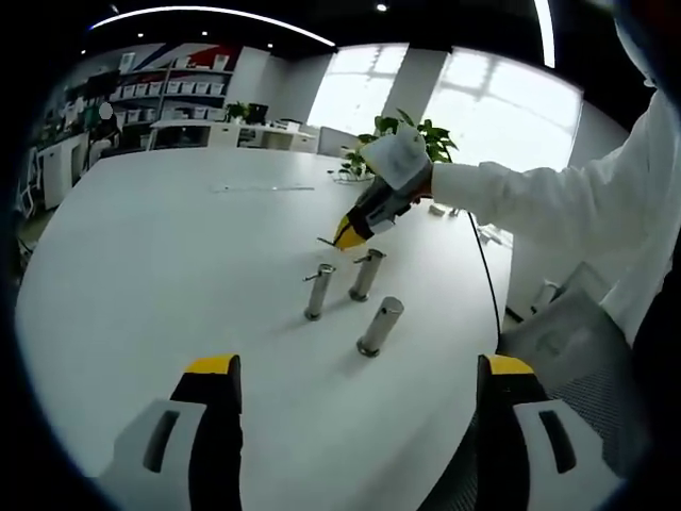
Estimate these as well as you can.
Find a bare metal pin and give the pixel. (380,325)
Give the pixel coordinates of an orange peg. no orange peg visible
